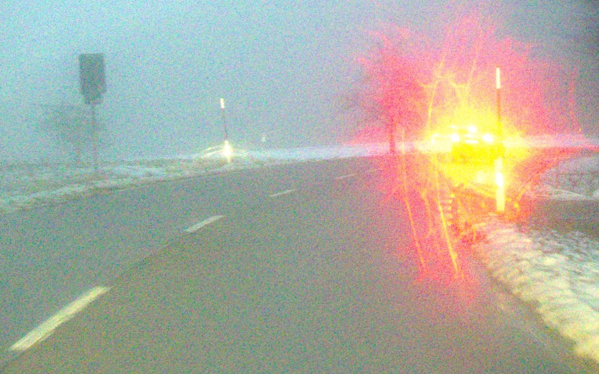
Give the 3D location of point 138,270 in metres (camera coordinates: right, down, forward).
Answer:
(-1.62, 0.84, 17.57)

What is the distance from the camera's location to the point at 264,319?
13437 mm

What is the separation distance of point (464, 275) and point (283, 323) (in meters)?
4.03

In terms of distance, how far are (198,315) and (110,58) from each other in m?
25.8

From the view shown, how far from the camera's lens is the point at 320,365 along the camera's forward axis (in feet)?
36.3

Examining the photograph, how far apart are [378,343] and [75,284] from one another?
4383mm

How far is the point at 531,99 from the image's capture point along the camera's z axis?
26050 mm

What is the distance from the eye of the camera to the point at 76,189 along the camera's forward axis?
35037 millimetres

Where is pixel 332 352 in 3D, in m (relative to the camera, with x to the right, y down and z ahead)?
(0.22, 1.09, 11.62)

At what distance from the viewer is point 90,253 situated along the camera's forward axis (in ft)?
65.1

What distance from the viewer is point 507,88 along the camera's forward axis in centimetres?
2597

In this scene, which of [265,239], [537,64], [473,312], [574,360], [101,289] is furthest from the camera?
[537,64]

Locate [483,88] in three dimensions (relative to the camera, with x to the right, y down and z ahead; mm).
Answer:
(2752, -1460, 26016)

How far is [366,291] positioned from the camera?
1573cm

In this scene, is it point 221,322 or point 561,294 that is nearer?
point 221,322

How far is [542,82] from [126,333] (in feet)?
47.4

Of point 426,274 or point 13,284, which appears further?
point 426,274

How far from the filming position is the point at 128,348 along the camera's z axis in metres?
11.7

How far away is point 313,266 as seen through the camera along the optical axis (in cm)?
1883

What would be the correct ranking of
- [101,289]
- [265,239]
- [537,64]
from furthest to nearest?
[537,64] → [265,239] → [101,289]

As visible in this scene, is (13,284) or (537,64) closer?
(13,284)

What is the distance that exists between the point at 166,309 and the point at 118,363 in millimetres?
3221

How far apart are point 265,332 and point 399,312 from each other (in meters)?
1.89
